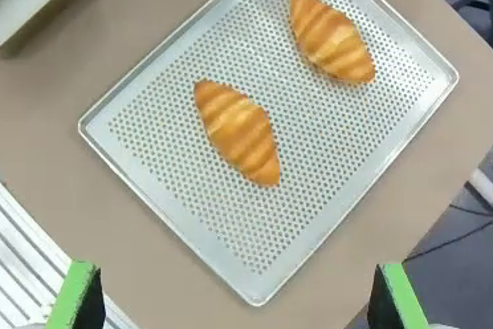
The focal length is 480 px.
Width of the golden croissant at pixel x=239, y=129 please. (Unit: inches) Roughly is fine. ~3 inches.
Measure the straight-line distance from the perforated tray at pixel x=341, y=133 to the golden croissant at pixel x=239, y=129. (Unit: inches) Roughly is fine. ~5 inches.
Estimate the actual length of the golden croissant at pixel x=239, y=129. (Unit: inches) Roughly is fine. ~5 inches.
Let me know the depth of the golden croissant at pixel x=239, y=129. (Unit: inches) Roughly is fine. ~21 inches.
